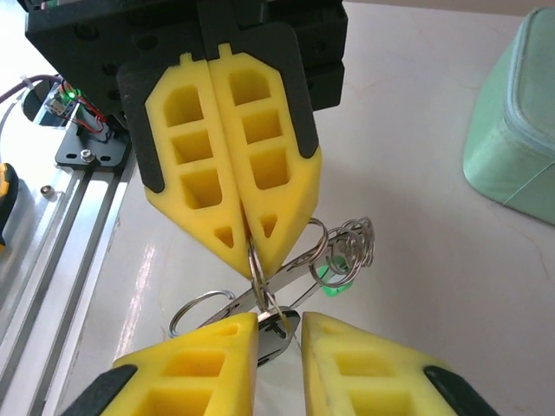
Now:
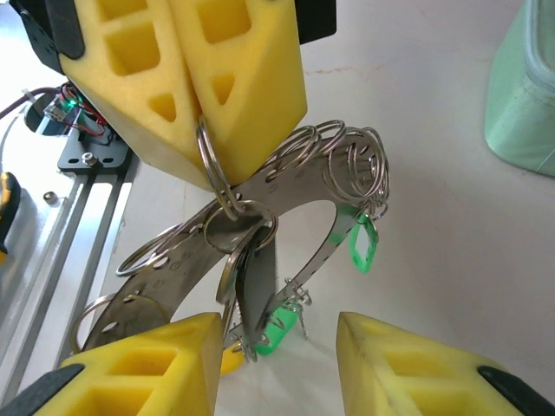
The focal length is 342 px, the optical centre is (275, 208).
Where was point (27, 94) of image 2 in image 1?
[25, 81]
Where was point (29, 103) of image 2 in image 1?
[27, 89]
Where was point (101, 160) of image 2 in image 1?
[99, 158]
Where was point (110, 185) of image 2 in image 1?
[106, 183]
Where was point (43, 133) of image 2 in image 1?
[40, 123]
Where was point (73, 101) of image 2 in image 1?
[72, 94]
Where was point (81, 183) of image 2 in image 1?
[77, 178]
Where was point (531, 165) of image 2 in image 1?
[499, 198]
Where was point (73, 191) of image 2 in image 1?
[70, 186]
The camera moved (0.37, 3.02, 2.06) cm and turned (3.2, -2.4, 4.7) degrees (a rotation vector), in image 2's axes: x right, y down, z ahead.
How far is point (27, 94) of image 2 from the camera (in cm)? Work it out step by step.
Match in image 1: (25, 81)
Lens distortion: small
With the camera's turn undone = (25, 81) rotated by (-3.2, 2.4, -4.7) degrees = (42, 125)
Shift in y = 125 − 94 = 31 px
Pixels from centre = 125 − 208 = -83 px
Depth = (focal length × move down − pixels from centre × move ahead) ÷ shift = (342 × 3.02 − (-83) × 2.06) ÷ 31 = (1032.84 − (-170.98)) ÷ 31 = 1203.82 ÷ 31 = 38.8 cm
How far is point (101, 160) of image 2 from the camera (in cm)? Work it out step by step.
Match in image 1: (99, 158)
Lens distortion: small
With the camera's turn undone = (99, 158) rotated by (-3.2, 2.4, -4.7) degrees = (115, 192)
Shift in y = 192 − 160 = 32 px
Pixels from centre = 192 − 208 = -16 px
Depth = (focal length × move down − pixels from centre × move ahead) ÷ shift = (342 × 3.02 − (-16) × 2.06) ÷ 32 = (1032.84 − (-32.96)) ÷ 32 = 1065.8 ÷ 32 = 33.3 cm
